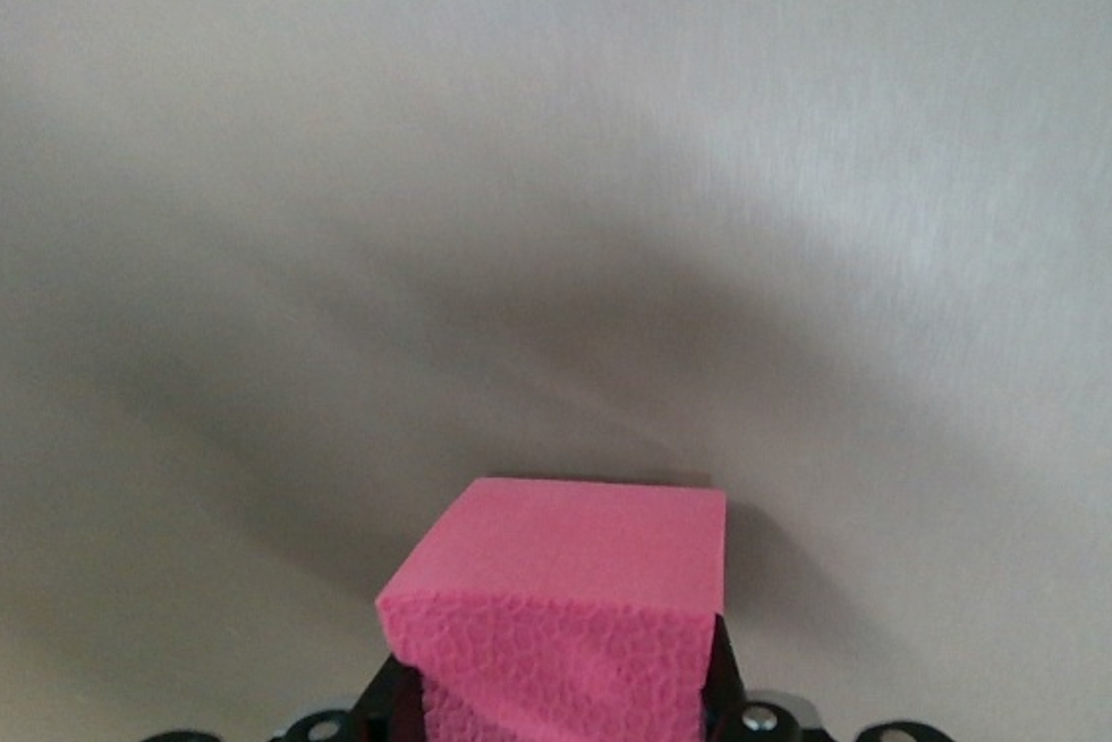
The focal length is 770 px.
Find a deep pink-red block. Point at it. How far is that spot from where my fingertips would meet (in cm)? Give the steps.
Where the fingertips would meet: at (567, 650), depth ≈ 16.4 cm
Deep pink-red block: at (555, 606), depth ≈ 12.7 cm
Forward = object depth − fingertip depth = 12.7 − 16.4 = -3.7 cm
Right of the fingertips ≈ 0.0 cm
Down from the fingertips ≈ -2.1 cm
Distance = √(forward² + right² + down²) = √((-3.7)² + 0.0² + (-2.1)²) = 4.3 cm
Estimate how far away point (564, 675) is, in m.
0.13
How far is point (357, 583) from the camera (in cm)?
20.8
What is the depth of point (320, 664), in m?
0.21
